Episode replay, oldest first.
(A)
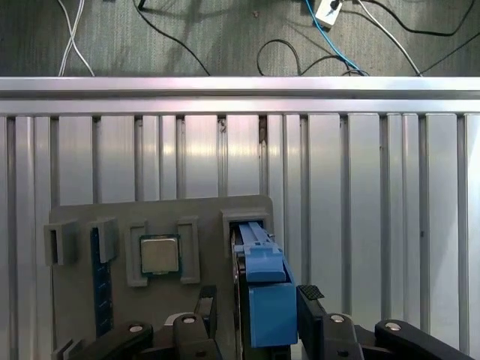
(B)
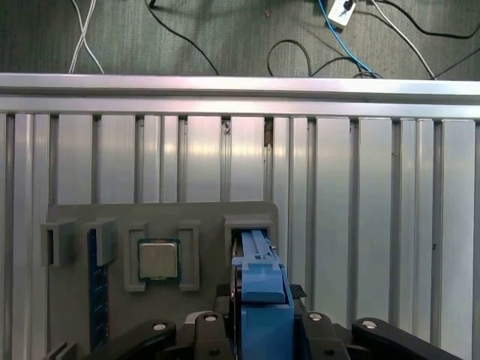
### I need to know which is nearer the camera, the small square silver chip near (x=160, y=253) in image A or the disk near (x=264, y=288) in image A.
The disk.

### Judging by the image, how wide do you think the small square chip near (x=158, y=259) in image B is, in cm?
3.5 centimetres.

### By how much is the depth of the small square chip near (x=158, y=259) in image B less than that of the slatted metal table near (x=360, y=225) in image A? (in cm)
3.9 centimetres.

